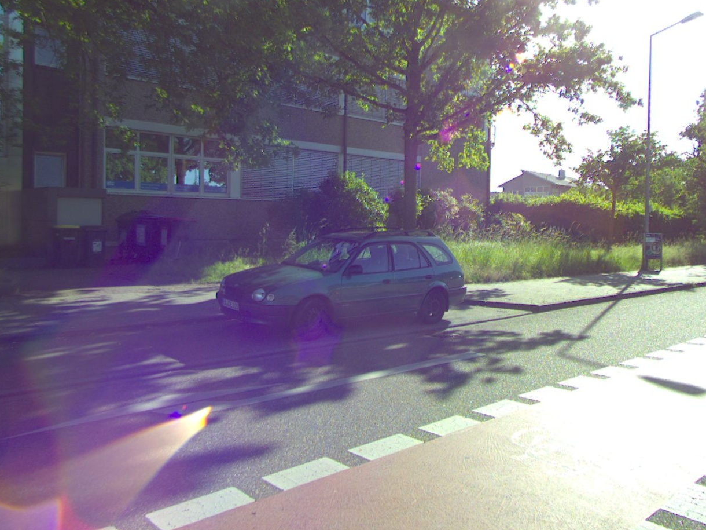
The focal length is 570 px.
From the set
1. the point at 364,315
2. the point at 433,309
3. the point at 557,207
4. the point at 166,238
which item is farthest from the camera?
the point at 557,207

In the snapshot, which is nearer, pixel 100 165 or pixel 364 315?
pixel 364 315

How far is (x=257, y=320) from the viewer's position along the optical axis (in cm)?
761

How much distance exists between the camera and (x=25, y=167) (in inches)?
691

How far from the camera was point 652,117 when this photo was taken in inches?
812

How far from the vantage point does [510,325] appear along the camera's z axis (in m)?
9.25

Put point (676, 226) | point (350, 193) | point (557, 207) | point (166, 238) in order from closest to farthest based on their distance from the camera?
1. point (166, 238)
2. point (350, 193)
3. point (557, 207)
4. point (676, 226)

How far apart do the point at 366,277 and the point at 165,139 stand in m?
16.7

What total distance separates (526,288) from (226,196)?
12.4 meters

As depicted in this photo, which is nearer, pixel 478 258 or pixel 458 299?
pixel 458 299

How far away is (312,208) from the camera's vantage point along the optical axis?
721 inches

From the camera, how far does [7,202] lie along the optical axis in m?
16.8

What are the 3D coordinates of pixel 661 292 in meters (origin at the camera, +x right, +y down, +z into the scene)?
(7.56, 0.63, 14.18)

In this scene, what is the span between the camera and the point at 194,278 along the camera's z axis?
1238cm

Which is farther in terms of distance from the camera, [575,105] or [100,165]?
[100,165]

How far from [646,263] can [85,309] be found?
18945 millimetres

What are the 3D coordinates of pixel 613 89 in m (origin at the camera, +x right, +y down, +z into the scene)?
(7.67, -4.97, 16.68)

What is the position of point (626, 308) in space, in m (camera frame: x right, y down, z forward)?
(5.33, 0.80, 11.28)

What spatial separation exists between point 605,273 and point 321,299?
12.7 meters

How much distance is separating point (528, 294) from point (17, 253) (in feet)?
40.8

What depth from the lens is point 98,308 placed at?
29.0 feet

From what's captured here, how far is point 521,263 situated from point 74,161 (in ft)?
47.0

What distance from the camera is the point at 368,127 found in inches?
1020
